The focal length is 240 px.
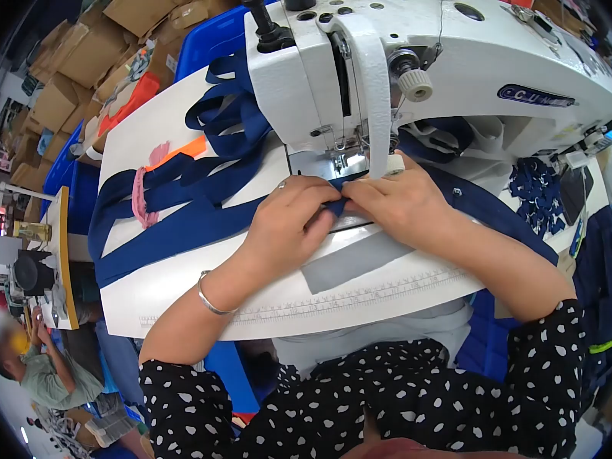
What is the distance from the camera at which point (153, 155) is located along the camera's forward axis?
0.372m

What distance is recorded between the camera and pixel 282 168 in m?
0.313

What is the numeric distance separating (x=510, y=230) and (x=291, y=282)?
0.294 meters

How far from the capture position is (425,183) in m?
0.204

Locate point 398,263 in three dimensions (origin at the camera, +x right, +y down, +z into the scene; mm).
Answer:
(111, 41, 265)

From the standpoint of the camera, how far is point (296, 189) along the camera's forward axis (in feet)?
0.722

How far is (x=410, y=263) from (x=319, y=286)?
0.378 feet

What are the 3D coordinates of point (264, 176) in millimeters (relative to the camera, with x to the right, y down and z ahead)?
(-57, -73, 316)

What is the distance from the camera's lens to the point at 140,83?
558mm

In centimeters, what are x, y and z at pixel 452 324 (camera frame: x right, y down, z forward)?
(27.2, 17.8, 35.1)

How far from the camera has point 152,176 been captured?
319 mm

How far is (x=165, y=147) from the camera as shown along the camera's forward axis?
14.26 inches

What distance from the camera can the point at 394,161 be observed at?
157mm

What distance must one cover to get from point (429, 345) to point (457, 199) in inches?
11.89

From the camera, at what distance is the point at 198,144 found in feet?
1.144
